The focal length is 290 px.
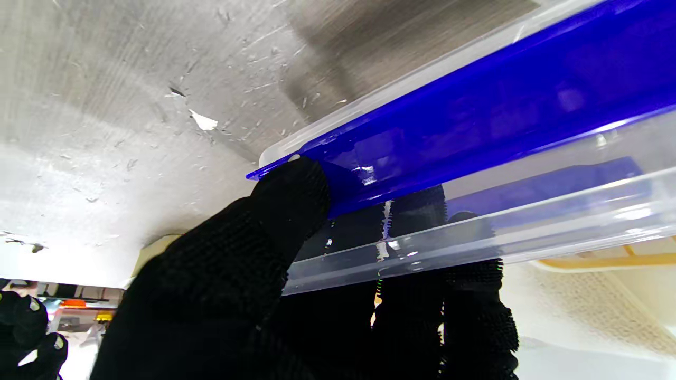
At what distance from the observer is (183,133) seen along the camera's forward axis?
0.177 metres

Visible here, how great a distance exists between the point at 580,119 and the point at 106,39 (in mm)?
169

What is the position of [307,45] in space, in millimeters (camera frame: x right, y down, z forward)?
(-9, -64, 119)

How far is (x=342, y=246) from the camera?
109 mm

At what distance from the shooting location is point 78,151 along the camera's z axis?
199 millimetres

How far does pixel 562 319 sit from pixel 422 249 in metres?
0.348

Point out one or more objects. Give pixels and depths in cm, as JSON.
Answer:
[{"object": "blue clip", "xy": [475, 116], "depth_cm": 8.5}]

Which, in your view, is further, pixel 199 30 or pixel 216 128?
pixel 216 128

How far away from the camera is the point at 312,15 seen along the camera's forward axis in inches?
4.19

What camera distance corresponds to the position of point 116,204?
29.8 centimetres

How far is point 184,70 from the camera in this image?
13.1 centimetres

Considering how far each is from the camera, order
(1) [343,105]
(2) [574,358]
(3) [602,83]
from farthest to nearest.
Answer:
(2) [574,358]
(1) [343,105]
(3) [602,83]

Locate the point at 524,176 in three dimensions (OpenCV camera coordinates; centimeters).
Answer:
(5.8, -0.8, 8.6)

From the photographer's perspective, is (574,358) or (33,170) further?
(574,358)

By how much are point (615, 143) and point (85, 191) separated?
358 millimetres

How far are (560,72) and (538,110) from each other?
1.0 cm

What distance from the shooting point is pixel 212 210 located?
0.304 metres

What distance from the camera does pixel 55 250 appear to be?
0.500 m
